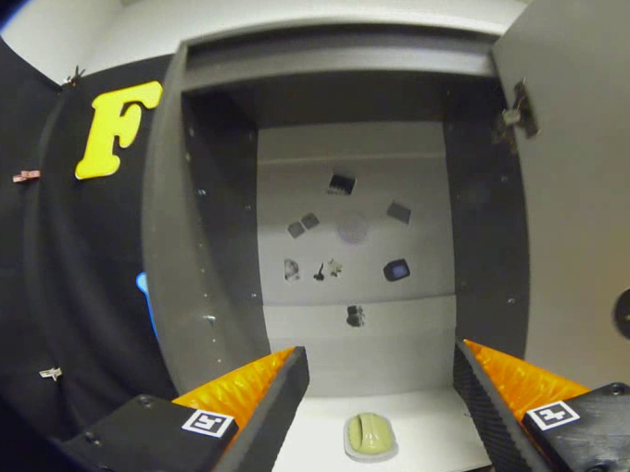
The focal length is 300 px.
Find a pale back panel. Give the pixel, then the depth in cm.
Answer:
(354,229), 51.4 cm

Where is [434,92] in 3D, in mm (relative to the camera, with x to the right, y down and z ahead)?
(141, -208, 319)

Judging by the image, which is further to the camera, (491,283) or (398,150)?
(398,150)

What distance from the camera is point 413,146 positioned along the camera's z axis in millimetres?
503

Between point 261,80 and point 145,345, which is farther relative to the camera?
point 145,345

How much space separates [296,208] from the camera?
0.523 m

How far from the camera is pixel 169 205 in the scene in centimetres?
26.0

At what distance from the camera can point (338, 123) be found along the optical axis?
509 millimetres

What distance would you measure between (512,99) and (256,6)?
3.276ft

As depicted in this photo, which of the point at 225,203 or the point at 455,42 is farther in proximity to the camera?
the point at 225,203

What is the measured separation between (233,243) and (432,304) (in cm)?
34.9

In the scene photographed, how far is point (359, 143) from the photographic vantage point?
0.514m

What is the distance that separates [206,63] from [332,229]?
0.357 m

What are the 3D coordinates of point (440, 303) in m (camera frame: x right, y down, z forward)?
(0.215, 0.139, 0.490)

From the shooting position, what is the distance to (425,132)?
49.9 cm

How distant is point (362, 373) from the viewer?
1.657 feet

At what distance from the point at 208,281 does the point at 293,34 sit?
31.7 cm

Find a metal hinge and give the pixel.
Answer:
(518,116)

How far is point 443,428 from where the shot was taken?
0.362 m
